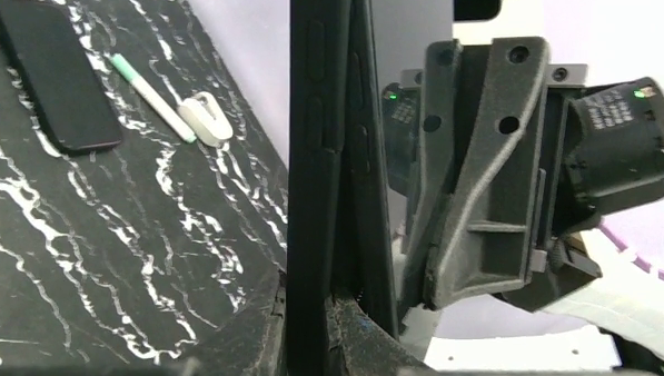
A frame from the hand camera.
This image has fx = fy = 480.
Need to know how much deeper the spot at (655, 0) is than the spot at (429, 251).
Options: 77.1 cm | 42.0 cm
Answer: 42.0 cm
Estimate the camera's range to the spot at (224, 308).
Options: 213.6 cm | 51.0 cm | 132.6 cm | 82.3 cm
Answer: 51.0 cm
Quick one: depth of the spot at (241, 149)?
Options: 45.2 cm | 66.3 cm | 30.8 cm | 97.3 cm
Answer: 66.3 cm
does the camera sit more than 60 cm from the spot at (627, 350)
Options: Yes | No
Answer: No
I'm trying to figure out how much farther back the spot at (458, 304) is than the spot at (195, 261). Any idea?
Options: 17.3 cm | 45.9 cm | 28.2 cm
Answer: 28.2 cm
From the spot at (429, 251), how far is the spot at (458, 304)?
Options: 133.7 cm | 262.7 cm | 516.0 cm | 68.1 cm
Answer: 68.1 cm
